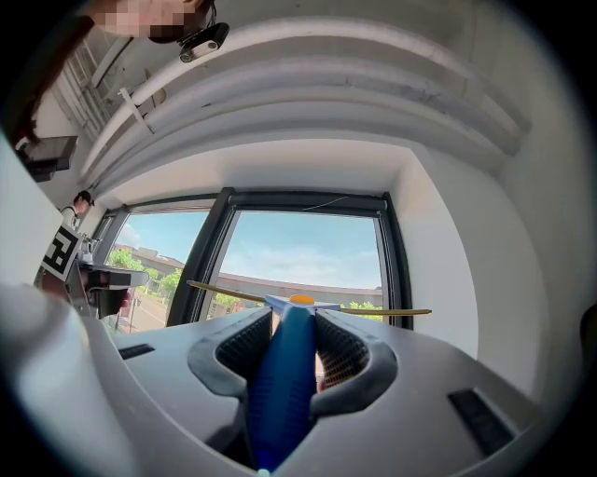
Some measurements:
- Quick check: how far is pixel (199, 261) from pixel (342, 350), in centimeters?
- about 66.3cm
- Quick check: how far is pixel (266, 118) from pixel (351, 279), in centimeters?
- about 82.9cm
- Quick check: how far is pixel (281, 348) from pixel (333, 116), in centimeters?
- about 78.1cm
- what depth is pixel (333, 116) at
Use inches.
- about 19.9in
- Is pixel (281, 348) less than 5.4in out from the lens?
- yes
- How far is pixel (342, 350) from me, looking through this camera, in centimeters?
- about 6.4cm
